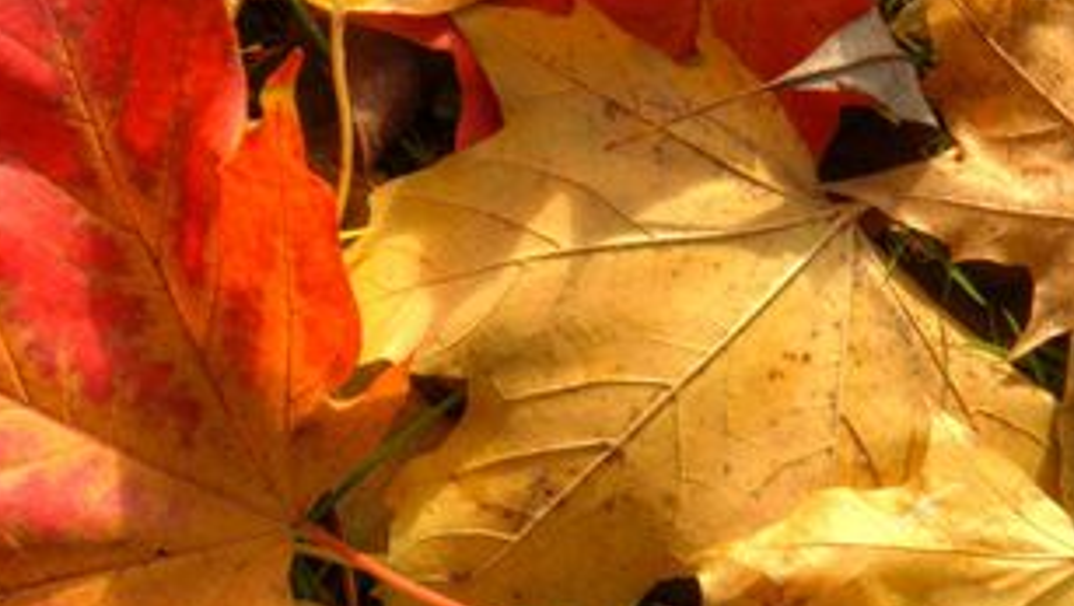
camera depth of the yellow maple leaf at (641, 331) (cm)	37.6
